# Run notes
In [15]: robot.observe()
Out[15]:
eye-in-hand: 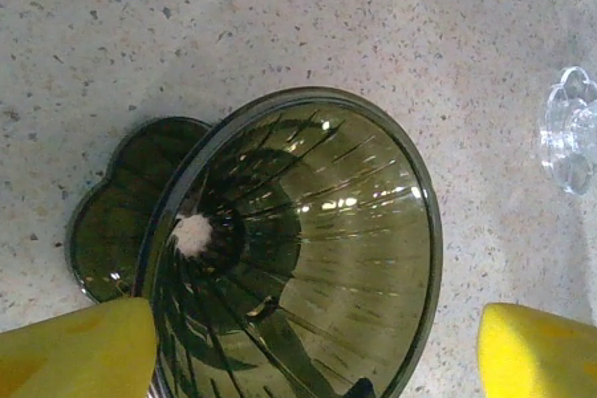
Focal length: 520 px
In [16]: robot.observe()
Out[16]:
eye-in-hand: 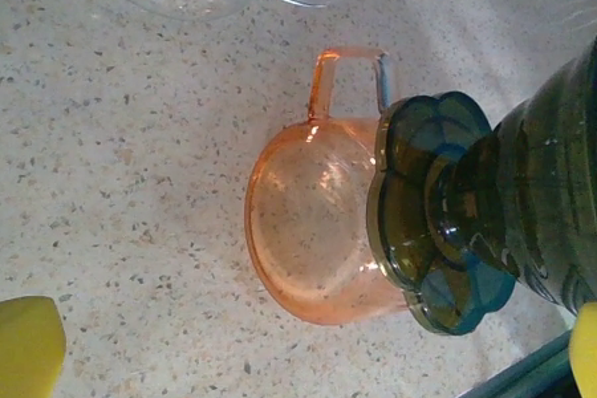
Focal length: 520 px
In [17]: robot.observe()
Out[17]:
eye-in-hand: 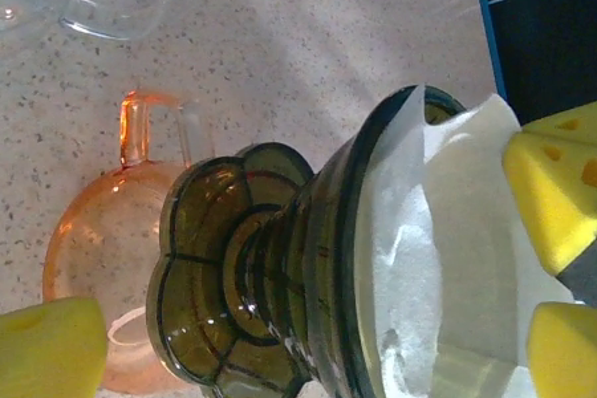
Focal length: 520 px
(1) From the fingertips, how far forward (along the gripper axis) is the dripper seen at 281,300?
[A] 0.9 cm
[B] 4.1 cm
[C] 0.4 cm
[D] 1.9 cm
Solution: B
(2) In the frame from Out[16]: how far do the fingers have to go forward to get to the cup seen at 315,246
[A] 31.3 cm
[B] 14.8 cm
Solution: B
